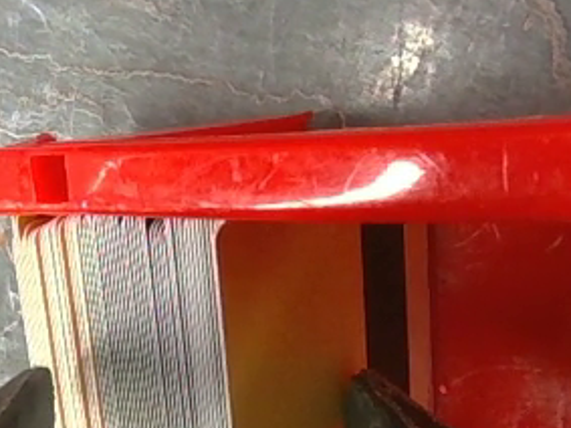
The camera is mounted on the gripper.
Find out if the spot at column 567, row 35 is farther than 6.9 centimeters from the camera yes
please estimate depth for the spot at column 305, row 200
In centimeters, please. 9.6 centimeters
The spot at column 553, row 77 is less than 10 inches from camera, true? yes
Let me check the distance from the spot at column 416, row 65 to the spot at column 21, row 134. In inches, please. 4.5 inches
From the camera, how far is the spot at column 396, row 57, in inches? 6.7 inches
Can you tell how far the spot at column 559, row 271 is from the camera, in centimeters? 16.0 centimeters
